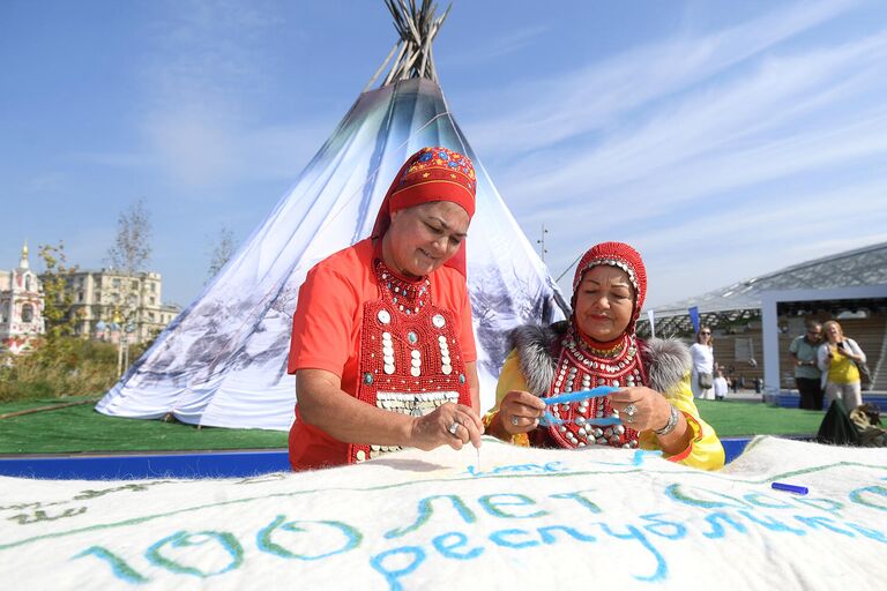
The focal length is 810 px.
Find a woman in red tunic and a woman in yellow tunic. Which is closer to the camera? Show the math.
Woman in red tunic: at (392, 328), depth ≈ 175.9 cm
Woman in yellow tunic: at (604, 363), depth ≈ 212.9 cm
Comparison: 175.9 < 212.9
Answer: woman in red tunic
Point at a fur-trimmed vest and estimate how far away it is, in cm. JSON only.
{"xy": [549, 346], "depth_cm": 219.6}
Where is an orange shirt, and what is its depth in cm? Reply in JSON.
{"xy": [343, 333], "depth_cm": 166.5}
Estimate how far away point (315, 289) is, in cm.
167.3
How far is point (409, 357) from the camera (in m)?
1.758
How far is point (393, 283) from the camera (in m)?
1.803
